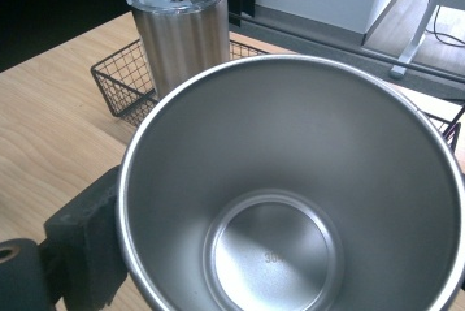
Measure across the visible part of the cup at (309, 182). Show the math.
Real span ≈ 8.0 cm
Edges: (117, 182), (463, 182)
Span in pixels = 463 − 117 = 346 px
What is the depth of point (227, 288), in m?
0.099
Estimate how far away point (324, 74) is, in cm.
8.5
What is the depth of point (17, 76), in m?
0.451
